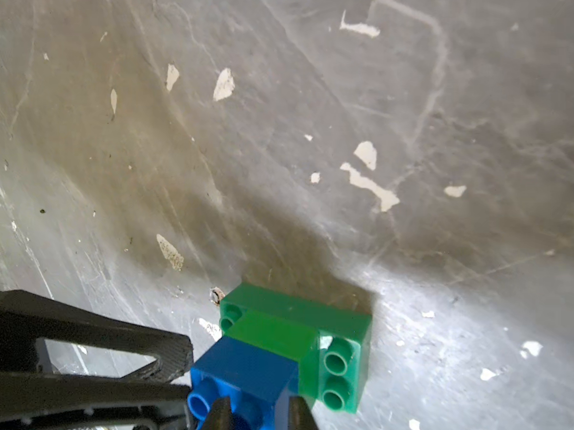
- I need to know: is the surface at column 570, row 189 over 60 mm from the camera?
- Yep.
- I need to know: is the surface at column 155, row 95 over 200 mm from the camera?
- Nope.
- I need to know: is the surface at column 31, row 213 over 500 mm from the camera?
- Nope.
- I need to know: is the surface at column 517, row 384 over 50 mm from the camera?
- Yep.
- I need to know: is the surface at column 4, row 209 over 500 mm from the camera?
- Nope.
- I need to know: is the surface at column 483, row 362 over 70 mm from the camera?
- Yep.
- Say the depth of the surface at column 111, row 168.
- About 180 mm.
- Please compute the straight-line distance between the surface at column 483, row 362 and the surface at column 111, row 168.
- About 196 mm.
